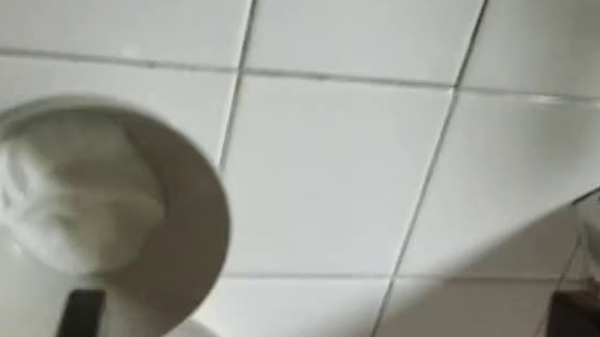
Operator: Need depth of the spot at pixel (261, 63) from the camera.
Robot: 36.8 cm
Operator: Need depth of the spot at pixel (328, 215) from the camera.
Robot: 41.7 cm
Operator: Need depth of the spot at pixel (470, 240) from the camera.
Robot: 45.9 cm
